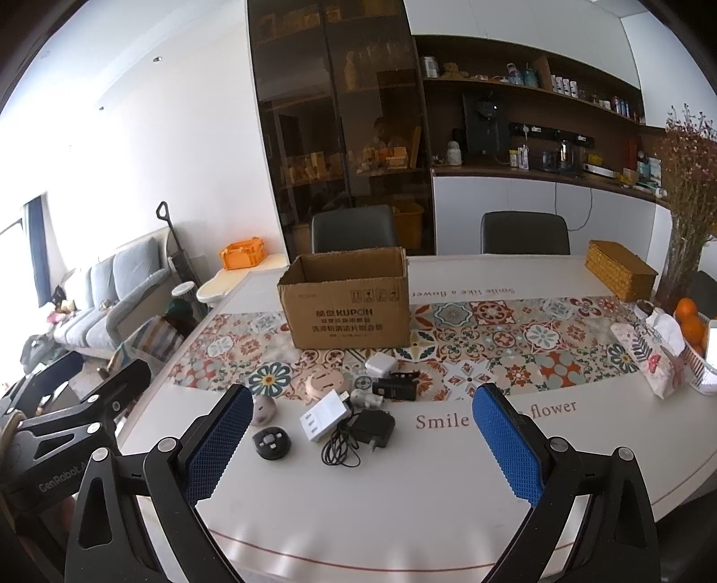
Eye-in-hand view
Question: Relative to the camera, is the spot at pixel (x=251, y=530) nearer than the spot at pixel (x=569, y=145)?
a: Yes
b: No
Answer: a

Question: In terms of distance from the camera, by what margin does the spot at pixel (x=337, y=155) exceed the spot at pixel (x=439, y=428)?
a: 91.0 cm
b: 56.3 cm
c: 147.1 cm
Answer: a

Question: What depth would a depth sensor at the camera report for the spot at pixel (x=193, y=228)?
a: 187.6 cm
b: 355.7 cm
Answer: a

